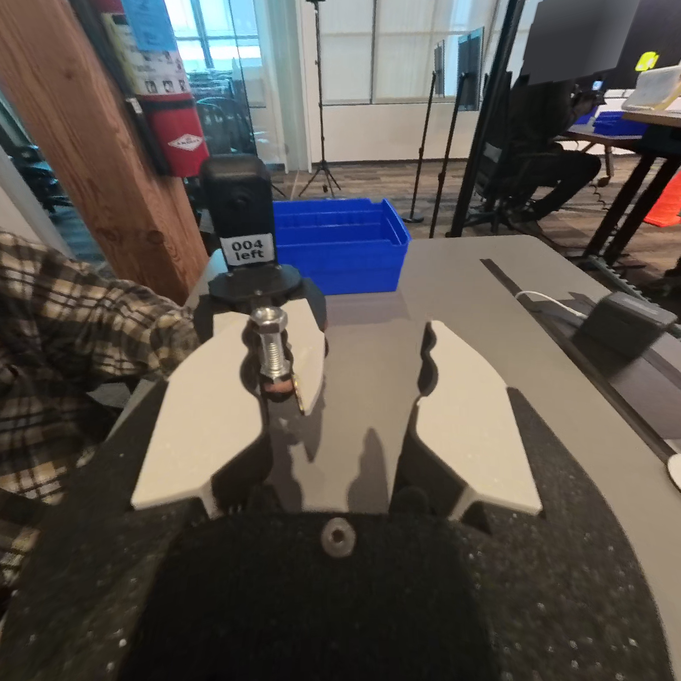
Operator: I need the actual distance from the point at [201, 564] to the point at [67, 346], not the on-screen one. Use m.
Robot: 0.423 meters
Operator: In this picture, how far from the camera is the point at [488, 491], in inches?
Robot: 2.4 inches
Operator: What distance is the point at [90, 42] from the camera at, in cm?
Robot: 46.6 centimeters
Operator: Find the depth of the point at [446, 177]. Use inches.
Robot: 156.0 inches
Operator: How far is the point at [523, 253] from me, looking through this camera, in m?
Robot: 0.626 meters
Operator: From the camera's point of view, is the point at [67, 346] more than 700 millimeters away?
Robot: no
